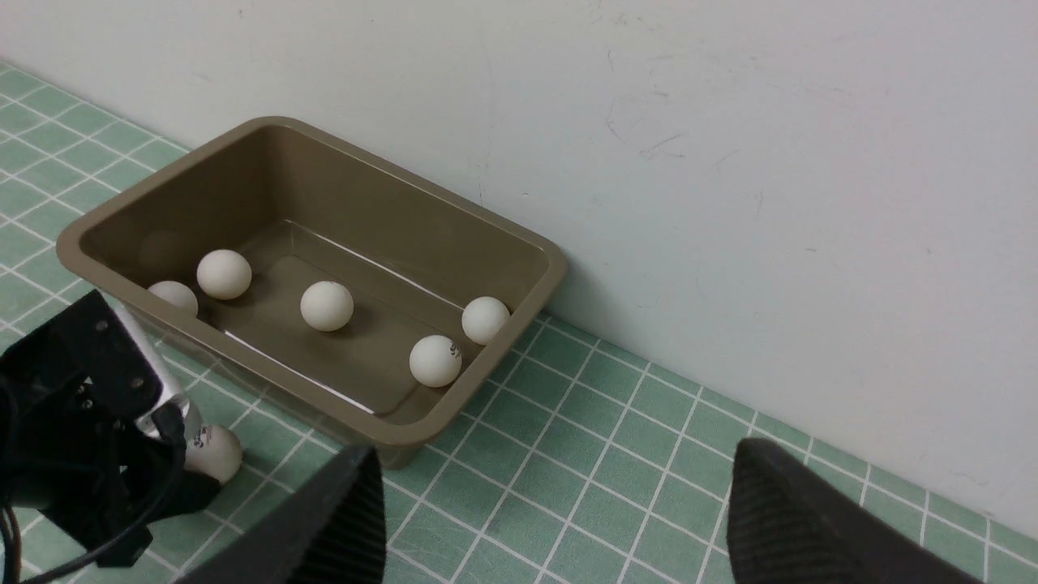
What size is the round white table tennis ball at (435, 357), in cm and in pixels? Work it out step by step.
Actual span: about 3.9 cm
Edge pixels: (435, 335), (435, 387)
Span in the image = 387 - 335 = 52 px
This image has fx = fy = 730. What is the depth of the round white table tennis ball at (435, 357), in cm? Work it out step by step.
Distance = focal length * actual span / span in the image = 730 * 3.9 / 52 = 54.8 cm
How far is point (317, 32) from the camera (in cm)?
57.8
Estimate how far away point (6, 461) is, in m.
0.295
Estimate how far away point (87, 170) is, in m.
0.674
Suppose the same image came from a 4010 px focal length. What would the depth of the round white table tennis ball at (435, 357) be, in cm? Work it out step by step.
Distance = focal length * actual span / span in the image = 4010 * 3.9 / 52 = 300.8 cm
